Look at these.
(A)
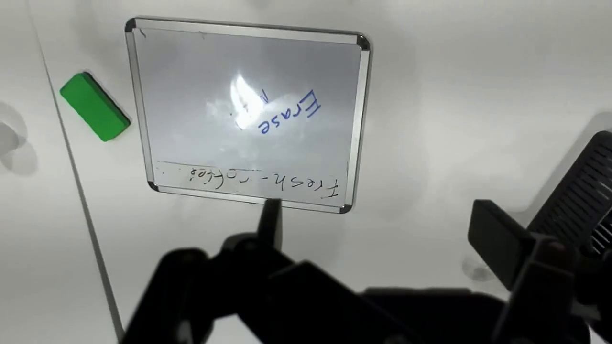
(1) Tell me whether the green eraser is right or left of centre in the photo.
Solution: Left.
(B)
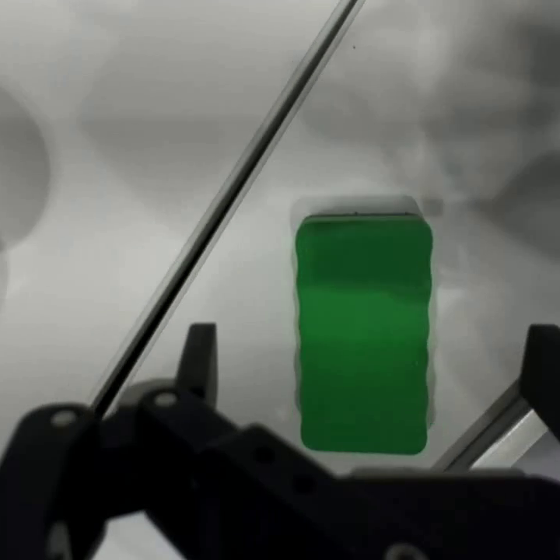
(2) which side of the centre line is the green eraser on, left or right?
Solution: Right.
